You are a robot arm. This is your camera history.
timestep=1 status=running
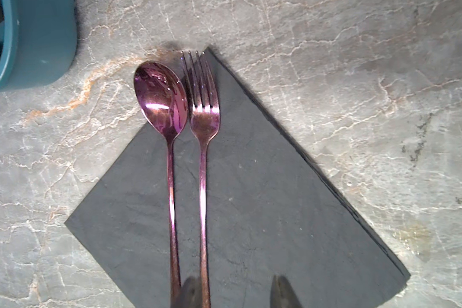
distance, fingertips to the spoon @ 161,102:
5 in
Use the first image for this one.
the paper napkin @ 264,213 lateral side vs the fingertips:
right
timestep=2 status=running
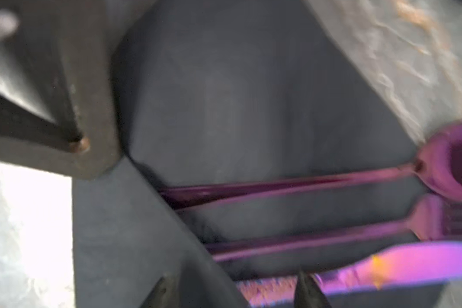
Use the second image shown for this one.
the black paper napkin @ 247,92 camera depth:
5 in
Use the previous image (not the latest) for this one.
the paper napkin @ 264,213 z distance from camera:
8 in
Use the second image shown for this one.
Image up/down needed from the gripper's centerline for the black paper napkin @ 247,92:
up
